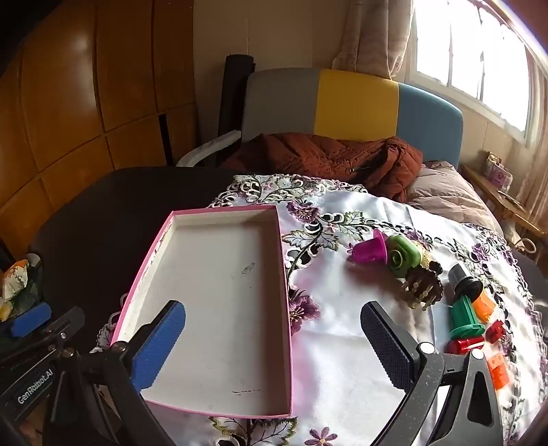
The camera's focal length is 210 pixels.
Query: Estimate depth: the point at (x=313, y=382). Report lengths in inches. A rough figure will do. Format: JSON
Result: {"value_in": 7}
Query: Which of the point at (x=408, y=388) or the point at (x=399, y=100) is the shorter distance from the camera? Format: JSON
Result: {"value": "point at (x=408, y=388)"}
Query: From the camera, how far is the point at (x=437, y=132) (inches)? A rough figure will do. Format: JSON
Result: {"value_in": 25}
